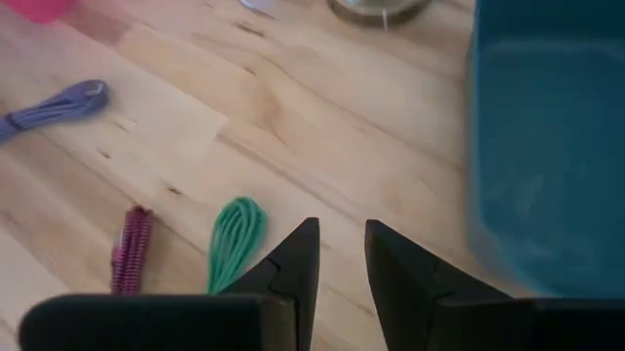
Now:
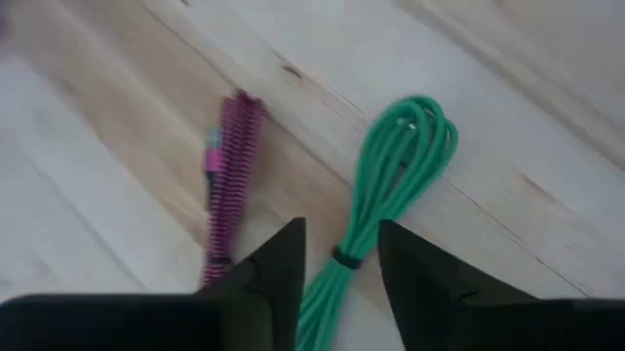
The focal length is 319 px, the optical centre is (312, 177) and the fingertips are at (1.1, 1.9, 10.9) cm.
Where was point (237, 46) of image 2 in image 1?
[139, 179]
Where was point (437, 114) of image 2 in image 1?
[252, 204]
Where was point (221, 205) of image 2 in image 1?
[120, 282]
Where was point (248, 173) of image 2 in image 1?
[141, 258]
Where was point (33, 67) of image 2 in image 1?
out of view
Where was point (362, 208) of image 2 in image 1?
[212, 267]
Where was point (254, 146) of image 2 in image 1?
[146, 240]
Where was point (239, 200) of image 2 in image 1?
[134, 277]
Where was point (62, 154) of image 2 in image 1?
out of view
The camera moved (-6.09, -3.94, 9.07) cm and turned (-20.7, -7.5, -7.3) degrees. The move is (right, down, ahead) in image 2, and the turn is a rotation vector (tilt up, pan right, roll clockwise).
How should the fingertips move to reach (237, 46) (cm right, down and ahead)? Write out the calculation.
In image 1: (139, 179)
Lens distortion: small
Without the rotation = (139, 179) rotated by (20.7, 7.5, 7.3) degrees = (188, 42)
Shift in x = 188 − 237 = -49 px
Pixels from centre = 188 − 312 = -124 px
Depth = (focal length × move right − pixels from centre × move ahead) ÷ shift = (319 × (-6.09) − (-124) × 9.07) ÷ (-49) = (-1942.71 − (-1124.68)) ÷ (-49) = -818.03 ÷ (-49) = 16.7 cm
Right of the camera = (x − centre x) × depth ÷ focal length = (237 − 312) × 16.7 ÷ 319 = -3.9 cm
Down from the camera = (y − centre y) × depth ÷ focal length = (46 − 177) × 16.7 ÷ 319 = -6.9 cm
Offset = (right, down, depth) − fingertips = (-3.9, -6.9, 16.7) − (1.1, 1.9, 10.9) = (-5.0, -8.8, 5.8) cm
Would closing now pinch that exact spot? no
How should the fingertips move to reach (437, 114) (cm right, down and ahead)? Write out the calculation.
In image 1: (252, 204)
Lens distortion: small
Without the rotation = (252, 204) rotated by (20.7, 7.5, 7.3) degrees = (298, 82)
Shift in x = 298 − 437 = -139 px
Pixels from centre = 298 − 312 = -14 px
Depth = (focal length × move right − pixels from centre × move ahead) ÷ shift = (319 × (-6.09) − (-14) × 9.07) ÷ (-139) = (-1942.71 − (-126.98)) ÷ (-139) = -1815.73 ÷ (-139) = 13.1 cm
Right of the camera = (x − centre x) × depth ÷ focal length = (437 − 312) × 13.1 ÷ 319 = 5.1 cm
Down from the camera = (y − centre y) × depth ÷ focal length = (114 − 177) × 13.1 ÷ 319 = -2.6 cm
Offset = (right, down, depth) − fingertips = (5.1, -2.6, 13.1) − (1.1, 1.9, 10.9) = (4.0, -4.5, 2.2) cm
Would closing now pinch that exact spot? no
